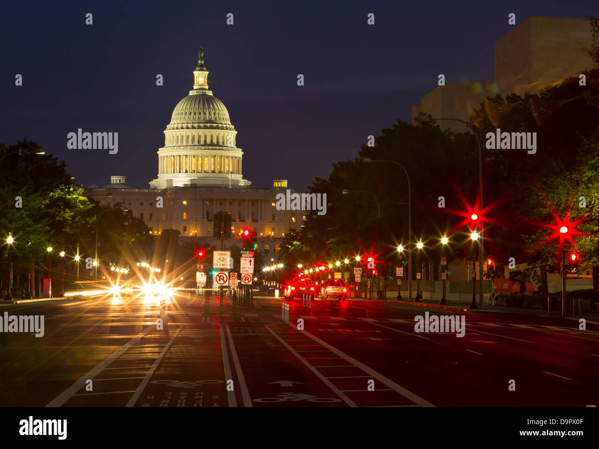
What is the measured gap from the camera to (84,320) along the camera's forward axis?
40612mm

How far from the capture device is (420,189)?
253 ft

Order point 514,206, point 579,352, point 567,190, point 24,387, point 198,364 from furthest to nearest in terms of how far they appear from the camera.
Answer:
1. point 514,206
2. point 567,190
3. point 579,352
4. point 198,364
5. point 24,387

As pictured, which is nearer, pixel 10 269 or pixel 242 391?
pixel 242 391

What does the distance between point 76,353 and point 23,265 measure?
5697 centimetres

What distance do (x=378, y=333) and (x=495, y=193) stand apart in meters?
36.5

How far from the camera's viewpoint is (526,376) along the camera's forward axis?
17.9 m

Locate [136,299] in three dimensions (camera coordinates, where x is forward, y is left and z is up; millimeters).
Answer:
(77964, 14167, -6494)

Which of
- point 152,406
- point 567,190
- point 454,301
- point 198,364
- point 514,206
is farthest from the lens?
point 454,301

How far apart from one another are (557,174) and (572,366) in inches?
1290

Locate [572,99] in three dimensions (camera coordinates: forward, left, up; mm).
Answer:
(55282, -16787, 7700)

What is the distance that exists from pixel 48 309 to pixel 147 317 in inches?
580

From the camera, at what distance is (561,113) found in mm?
55877

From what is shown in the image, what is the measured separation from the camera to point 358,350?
2412 cm

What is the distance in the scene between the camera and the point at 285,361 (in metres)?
21.0

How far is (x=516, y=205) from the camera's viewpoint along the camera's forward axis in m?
58.9

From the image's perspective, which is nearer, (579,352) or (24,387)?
(24,387)

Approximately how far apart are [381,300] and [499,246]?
1625 centimetres

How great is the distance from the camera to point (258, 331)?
107ft

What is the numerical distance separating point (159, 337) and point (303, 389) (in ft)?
44.7

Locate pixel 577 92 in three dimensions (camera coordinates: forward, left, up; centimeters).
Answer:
(5653, -1749, 829)

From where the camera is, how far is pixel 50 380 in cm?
1735

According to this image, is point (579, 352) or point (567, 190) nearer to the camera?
point (579, 352)
